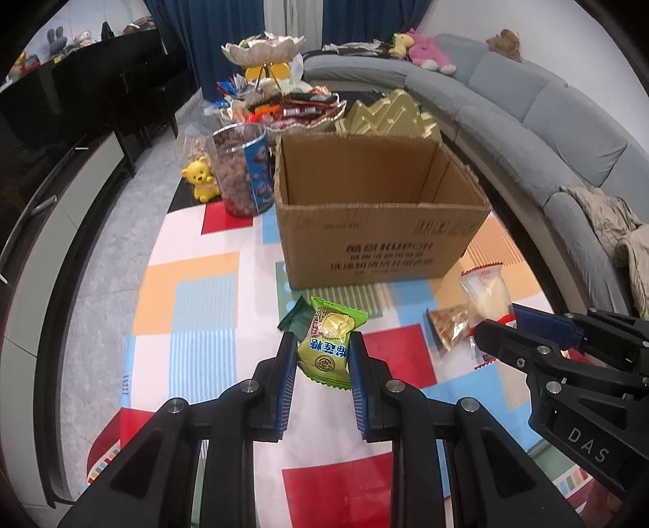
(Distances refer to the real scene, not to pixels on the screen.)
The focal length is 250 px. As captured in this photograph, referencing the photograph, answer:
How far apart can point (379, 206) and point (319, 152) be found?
15.3 cm

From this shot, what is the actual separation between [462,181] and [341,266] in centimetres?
19.8

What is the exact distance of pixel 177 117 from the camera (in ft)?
1.15

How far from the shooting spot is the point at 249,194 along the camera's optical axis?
376mm

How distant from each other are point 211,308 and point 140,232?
3.300ft

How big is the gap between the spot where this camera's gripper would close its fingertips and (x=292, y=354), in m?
0.03

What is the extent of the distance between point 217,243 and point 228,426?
37.1cm

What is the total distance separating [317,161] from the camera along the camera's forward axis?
0.32 metres

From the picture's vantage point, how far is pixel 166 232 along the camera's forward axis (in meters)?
0.40

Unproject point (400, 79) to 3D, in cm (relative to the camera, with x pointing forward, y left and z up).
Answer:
(137.2, -59.2, 147.6)

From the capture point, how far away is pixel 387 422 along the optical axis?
67 millimetres

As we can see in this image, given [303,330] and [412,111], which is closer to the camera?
[303,330]

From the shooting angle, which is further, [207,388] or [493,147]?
[493,147]

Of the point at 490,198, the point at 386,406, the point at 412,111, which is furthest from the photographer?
the point at 490,198

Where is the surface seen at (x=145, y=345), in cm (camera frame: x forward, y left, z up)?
(28.7, 25.7, -10.1)

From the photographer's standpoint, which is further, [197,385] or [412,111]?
[412,111]

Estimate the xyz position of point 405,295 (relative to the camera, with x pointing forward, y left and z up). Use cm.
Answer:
(33.8, -11.8, -2.7)

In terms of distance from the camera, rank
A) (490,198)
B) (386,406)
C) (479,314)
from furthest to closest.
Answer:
(490,198) → (479,314) → (386,406)

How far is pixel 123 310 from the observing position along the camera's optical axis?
29.68 inches

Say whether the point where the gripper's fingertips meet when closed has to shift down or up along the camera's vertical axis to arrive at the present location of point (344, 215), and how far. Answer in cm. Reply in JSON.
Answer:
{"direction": "up", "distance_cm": 9.0}

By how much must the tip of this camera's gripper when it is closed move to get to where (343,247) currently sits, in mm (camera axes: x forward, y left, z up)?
(131, -23, 65)

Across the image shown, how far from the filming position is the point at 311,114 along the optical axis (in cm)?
42.7

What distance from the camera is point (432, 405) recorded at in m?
0.07

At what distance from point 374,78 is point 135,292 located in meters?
1.99

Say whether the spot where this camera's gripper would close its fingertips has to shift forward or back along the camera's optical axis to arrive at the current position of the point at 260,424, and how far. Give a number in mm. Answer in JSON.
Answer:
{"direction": "back", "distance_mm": 64}

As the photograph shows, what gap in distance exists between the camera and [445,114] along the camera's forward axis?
3.653 ft

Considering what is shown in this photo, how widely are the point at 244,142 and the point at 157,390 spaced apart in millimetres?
403
